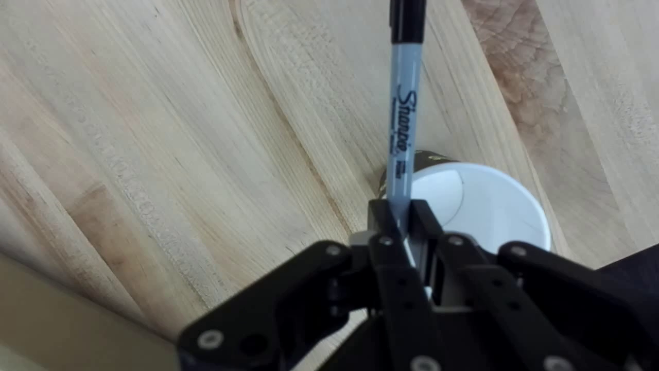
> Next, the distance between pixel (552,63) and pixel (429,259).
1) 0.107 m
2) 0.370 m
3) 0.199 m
3)
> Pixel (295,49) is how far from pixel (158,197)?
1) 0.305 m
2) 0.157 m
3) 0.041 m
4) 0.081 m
2)
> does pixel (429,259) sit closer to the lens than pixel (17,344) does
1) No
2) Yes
2)
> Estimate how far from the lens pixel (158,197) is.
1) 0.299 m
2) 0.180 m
1)
